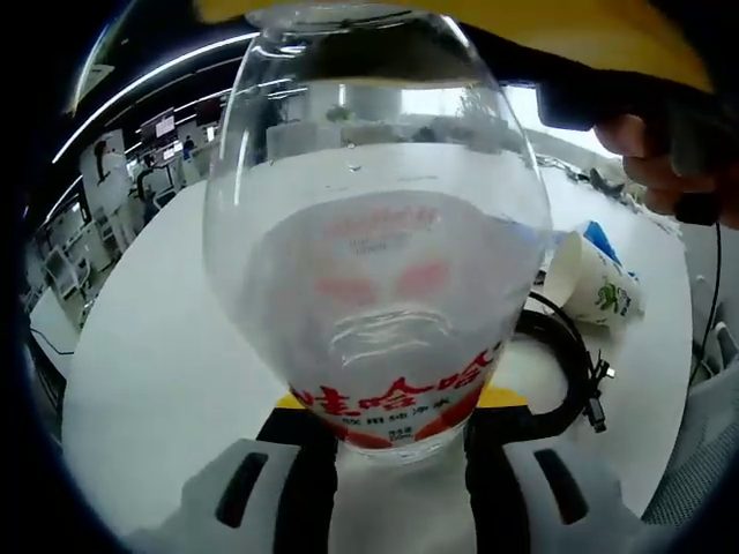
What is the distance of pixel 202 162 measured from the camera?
1.615m

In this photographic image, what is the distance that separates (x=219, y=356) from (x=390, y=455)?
0.147 metres

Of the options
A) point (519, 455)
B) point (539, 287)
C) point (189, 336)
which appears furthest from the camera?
point (539, 287)

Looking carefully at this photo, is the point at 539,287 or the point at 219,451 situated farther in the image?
the point at 539,287

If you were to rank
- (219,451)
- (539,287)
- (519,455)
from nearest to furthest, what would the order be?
(519,455), (219,451), (539,287)

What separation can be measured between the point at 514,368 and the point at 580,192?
30.97 inches

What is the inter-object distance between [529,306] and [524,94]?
2810 mm

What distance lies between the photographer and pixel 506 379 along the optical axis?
139 millimetres

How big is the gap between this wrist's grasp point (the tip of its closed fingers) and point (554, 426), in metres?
0.105

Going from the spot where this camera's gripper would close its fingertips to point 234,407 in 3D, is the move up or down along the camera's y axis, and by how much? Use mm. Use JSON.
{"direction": "down", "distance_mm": 28}

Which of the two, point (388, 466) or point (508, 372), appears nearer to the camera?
point (388, 466)

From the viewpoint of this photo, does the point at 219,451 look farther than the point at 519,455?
Yes

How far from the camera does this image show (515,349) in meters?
0.157

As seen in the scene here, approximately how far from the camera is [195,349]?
0.146 m

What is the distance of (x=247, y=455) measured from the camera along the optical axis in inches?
2.03

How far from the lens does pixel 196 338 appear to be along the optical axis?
0.504 feet

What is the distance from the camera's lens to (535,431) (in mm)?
64

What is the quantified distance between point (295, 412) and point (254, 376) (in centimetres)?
8.0

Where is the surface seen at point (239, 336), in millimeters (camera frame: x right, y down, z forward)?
(-121, 40, 161)

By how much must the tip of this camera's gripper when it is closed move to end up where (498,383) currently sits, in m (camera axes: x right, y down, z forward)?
(0.070, 0.013, 0.013)

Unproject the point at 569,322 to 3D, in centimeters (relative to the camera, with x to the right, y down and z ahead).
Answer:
(13.3, 2.8, 14.8)

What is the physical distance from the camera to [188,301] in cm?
18.6

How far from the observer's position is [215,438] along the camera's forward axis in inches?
3.84

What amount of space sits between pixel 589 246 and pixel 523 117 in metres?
2.743

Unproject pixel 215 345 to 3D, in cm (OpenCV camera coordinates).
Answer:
(-14.1, 4.8, 15.1)

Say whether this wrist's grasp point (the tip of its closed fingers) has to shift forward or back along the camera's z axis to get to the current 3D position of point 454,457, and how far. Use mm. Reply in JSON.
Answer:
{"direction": "back", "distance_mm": 21}

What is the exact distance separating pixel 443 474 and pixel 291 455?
0.273 feet
